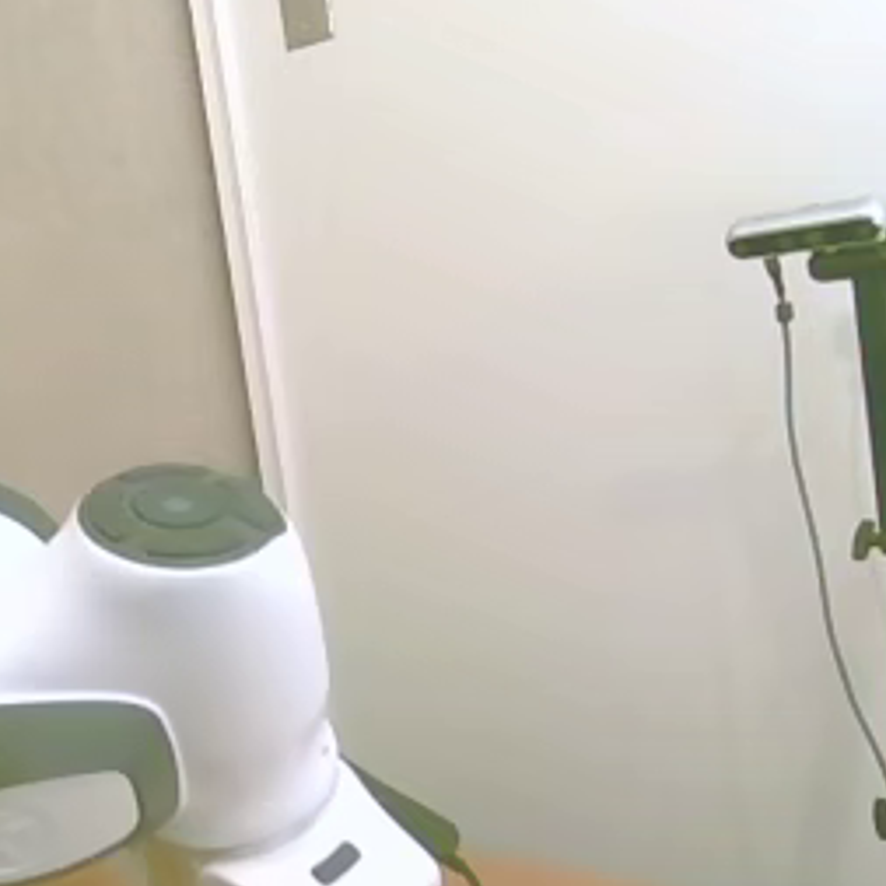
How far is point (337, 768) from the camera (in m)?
0.555
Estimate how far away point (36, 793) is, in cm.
46.2
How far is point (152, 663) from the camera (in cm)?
46.9
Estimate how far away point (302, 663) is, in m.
0.499
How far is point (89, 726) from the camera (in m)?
0.461
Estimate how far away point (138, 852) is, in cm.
63.9
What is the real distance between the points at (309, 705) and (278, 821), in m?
0.050
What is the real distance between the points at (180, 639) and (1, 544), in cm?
10.8
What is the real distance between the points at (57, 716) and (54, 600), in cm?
3.9
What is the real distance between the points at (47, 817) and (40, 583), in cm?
8.0
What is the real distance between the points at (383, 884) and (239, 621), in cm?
13.1
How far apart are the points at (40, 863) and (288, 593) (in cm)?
12.9
